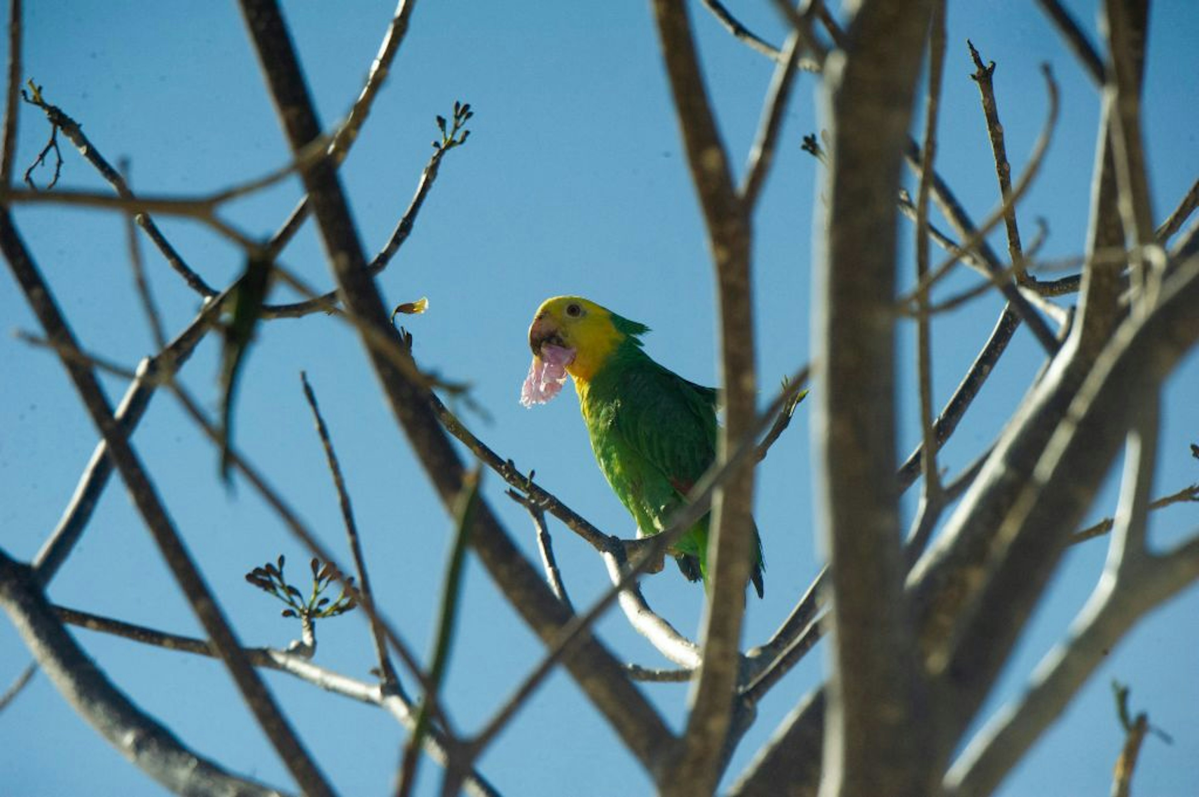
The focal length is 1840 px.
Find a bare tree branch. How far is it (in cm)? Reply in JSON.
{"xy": [350, 537], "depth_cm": 189.1}
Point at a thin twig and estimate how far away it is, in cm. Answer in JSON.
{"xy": [636, 568], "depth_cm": 154.2}
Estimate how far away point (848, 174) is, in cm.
141.1
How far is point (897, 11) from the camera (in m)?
1.43
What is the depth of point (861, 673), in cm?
142.4
